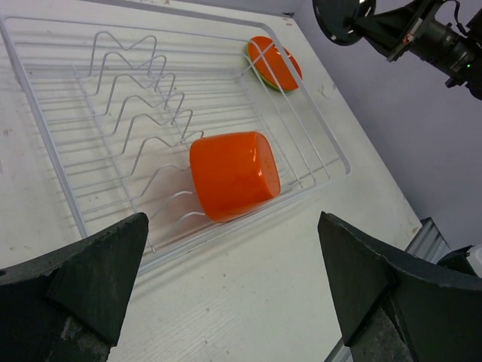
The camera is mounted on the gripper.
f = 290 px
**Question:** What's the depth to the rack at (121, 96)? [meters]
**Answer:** about 0.430 m

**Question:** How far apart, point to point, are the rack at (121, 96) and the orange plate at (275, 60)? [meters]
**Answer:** about 0.401 m

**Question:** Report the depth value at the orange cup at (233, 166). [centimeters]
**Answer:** about 34.0 cm

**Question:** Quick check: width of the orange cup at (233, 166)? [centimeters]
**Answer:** about 10.3 cm

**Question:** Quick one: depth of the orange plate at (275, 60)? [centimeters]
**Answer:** about 69.5 cm

